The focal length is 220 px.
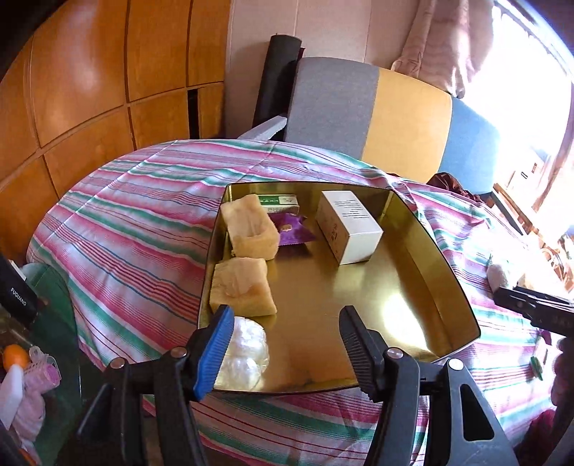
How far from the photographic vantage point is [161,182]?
405 millimetres

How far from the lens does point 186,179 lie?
413 millimetres

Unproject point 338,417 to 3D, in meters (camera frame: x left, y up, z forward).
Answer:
(-0.047, -0.146, 0.150)

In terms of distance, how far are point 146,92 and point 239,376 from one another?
99.0 centimetres

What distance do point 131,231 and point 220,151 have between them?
320 mm

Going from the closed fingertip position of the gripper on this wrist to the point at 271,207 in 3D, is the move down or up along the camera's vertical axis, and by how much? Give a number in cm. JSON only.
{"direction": "up", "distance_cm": 9.7}

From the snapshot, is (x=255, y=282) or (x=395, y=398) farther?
(x=255, y=282)

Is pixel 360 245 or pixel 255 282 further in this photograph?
pixel 360 245

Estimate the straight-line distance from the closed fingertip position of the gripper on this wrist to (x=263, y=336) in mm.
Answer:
67

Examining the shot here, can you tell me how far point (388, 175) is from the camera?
474 mm

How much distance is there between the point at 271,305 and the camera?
205 mm

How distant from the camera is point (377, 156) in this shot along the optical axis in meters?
0.88

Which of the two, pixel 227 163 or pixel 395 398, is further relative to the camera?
pixel 227 163

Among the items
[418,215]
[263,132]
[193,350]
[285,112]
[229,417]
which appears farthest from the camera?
[285,112]

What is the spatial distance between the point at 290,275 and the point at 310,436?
0.588ft

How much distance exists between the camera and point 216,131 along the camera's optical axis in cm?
114.6

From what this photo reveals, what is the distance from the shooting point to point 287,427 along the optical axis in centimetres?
14.3

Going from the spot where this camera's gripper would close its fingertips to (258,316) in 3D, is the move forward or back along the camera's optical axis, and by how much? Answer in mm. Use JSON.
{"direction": "forward", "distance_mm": 79}

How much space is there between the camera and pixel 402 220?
315 millimetres

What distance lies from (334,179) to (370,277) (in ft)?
0.84

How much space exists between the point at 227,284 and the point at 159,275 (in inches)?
4.34

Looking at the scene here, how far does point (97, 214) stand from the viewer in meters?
0.32

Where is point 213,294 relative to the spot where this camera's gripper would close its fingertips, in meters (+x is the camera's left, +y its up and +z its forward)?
(0.065, -0.005, 0.063)

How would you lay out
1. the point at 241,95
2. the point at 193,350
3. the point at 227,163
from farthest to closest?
the point at 241,95 > the point at 227,163 > the point at 193,350

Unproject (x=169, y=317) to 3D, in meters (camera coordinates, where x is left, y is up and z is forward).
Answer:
(0.124, -0.071, 0.205)

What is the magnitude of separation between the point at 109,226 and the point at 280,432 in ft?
1.30

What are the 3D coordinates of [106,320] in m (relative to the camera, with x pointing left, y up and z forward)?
(0.209, -0.081, 0.186)
